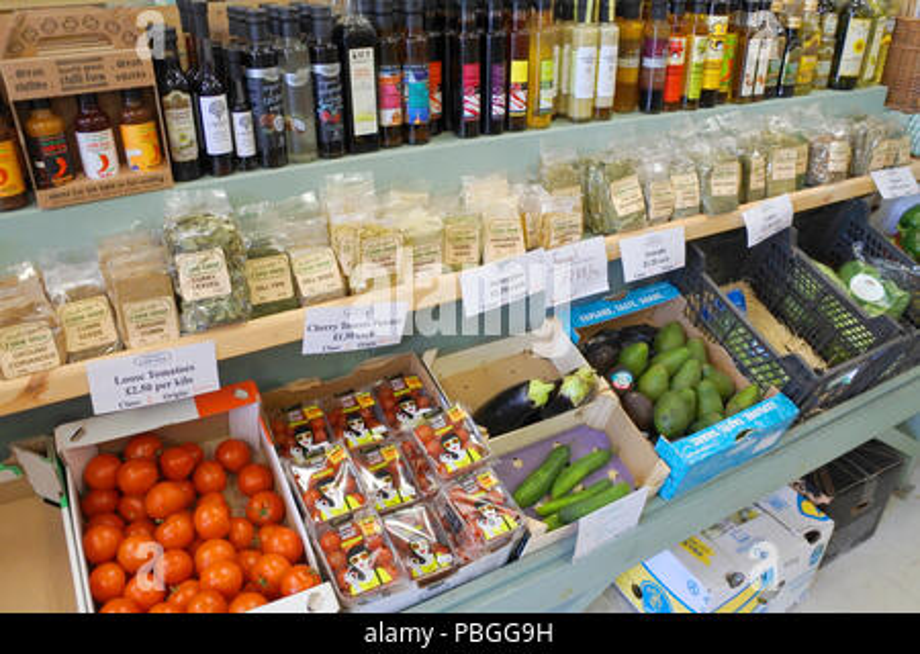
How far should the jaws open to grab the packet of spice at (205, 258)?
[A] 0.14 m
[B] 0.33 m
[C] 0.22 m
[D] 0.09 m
[D]
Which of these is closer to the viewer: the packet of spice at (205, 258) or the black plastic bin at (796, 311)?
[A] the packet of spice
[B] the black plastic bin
[A]
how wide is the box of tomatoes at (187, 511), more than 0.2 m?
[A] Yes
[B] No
[A]
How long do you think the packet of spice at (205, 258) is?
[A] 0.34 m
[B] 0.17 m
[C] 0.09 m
[B]
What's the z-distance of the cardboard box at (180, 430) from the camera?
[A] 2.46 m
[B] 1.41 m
[B]
